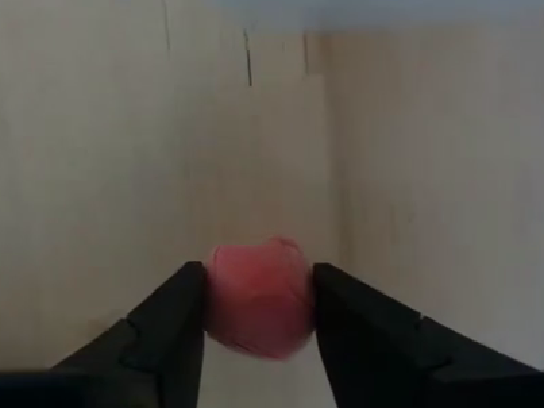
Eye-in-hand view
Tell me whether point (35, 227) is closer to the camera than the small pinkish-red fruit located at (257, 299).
no
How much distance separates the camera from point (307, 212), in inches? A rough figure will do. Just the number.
5
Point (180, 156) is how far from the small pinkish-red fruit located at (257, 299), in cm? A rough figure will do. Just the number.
5
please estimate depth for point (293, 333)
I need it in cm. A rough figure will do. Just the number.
9
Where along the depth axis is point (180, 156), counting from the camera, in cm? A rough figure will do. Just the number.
12
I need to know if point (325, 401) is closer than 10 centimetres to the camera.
no
